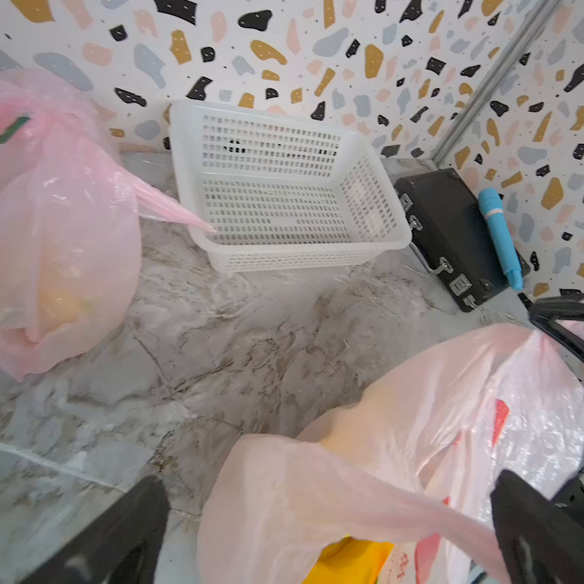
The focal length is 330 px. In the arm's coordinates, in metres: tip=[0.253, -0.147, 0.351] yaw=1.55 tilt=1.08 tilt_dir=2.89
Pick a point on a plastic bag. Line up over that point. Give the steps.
Plastic bag: pixel (31, 201)
Where the gripper would land: (208, 515)
Offset right in the image ≈ -0.191 m
Offset up in the image ≈ 0.197 m
Image right, in the arm's axes = (cos(yaw), sin(yaw)) = (cos(1.55), sin(1.55)) = (0.021, 1.000)
Image up, in the arm's axes = (-sin(yaw), cos(yaw)) = (-1.000, 0.021)
Move = offset right × image right + offset up × image up = -0.191 × (0.021, 1.000) + 0.197 × (-1.000, 0.021) = (-0.201, -0.187) m
New position = tip + move = (0.253, -0.147) + (-0.201, -0.187) = (0.052, -0.334) m
Length of the move = √((-0.201)² + (-0.187)²) = 0.275 m
Lined up before the move (within 0.02 m)? 0.275 ≥ 0.02, so no
